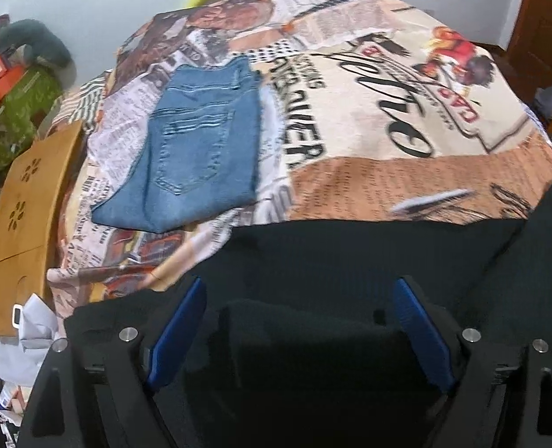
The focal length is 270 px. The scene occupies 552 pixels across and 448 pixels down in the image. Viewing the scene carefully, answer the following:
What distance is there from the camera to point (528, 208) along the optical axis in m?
0.227

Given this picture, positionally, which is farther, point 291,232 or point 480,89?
point 480,89

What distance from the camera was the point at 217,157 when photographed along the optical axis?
32.5 centimetres

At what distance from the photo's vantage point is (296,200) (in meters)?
0.253

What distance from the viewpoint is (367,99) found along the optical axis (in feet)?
0.938

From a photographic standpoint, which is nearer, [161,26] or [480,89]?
[480,89]

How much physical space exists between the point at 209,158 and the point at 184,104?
0.136 m

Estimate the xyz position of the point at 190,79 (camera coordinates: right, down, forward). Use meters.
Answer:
(-0.154, -0.248, 0.406)

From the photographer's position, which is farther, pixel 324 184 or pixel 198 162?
pixel 198 162

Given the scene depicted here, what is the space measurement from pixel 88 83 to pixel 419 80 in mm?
947

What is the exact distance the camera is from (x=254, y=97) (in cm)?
34.6

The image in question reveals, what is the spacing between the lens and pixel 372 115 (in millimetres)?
277

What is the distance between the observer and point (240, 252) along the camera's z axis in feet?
0.730

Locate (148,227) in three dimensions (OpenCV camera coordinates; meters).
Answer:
(-0.162, 0.006, 0.316)

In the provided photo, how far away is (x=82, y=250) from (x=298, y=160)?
294 mm

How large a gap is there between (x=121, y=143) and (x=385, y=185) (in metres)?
0.409

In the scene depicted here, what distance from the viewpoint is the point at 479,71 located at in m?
0.307
